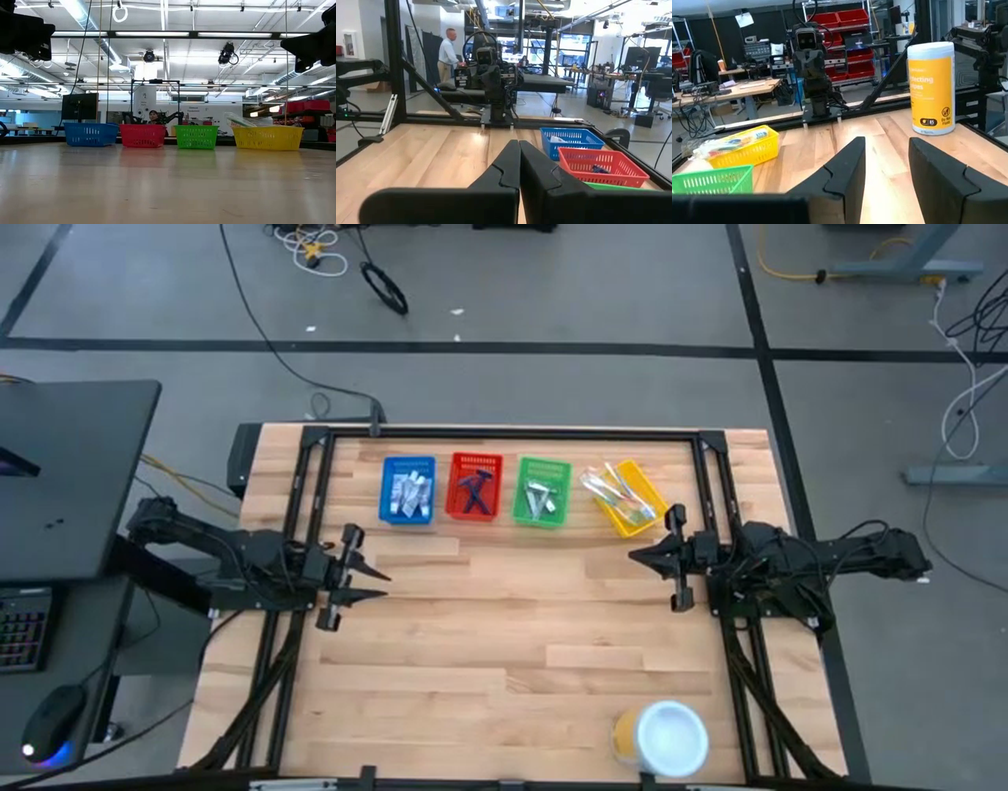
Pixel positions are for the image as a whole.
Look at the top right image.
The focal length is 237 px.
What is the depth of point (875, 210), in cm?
35.4
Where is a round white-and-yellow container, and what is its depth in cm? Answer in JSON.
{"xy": [931, 88], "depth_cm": 52.9}
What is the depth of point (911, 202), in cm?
36.2
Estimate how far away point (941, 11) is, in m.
4.404
